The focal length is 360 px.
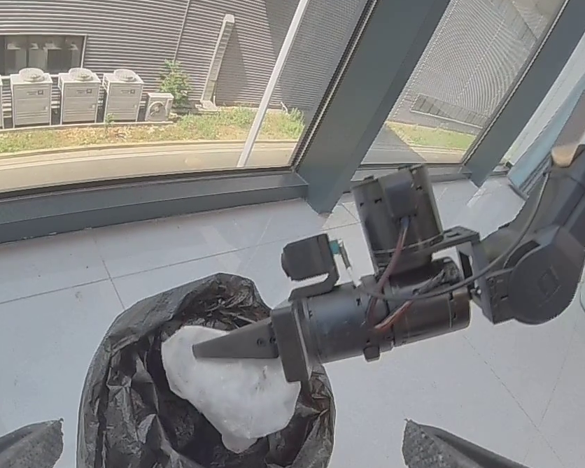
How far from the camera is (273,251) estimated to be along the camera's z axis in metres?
0.897

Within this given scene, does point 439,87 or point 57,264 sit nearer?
point 57,264

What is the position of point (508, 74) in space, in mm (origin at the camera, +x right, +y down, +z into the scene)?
(1147, -823, 1729)

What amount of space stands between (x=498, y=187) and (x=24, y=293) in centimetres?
271.0

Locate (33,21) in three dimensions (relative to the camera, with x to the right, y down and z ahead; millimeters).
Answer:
(-406, -362, 451)

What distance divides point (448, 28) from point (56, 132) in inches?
50.66

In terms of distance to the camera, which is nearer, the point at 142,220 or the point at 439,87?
the point at 142,220

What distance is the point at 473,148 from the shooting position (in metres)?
2.110

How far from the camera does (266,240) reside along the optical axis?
914mm

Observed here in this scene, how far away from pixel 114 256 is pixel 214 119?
0.407 m

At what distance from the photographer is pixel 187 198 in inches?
32.58

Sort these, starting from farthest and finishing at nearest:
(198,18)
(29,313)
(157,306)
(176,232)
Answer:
1. (176,232)
2. (198,18)
3. (29,313)
4. (157,306)

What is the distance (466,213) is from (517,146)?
4.090ft

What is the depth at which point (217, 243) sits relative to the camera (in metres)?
0.831

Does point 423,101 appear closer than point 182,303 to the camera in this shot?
No

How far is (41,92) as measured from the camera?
21.35 inches

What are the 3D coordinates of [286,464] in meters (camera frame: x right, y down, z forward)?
(0.001, 0.202, 0.288)

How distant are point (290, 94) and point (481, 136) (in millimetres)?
1592

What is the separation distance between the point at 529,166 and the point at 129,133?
2755 millimetres

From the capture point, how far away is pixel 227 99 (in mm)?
833

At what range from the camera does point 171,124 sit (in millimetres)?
782

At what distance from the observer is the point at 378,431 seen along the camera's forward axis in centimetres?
63.8

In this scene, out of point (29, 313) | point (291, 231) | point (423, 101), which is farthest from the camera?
point (423, 101)
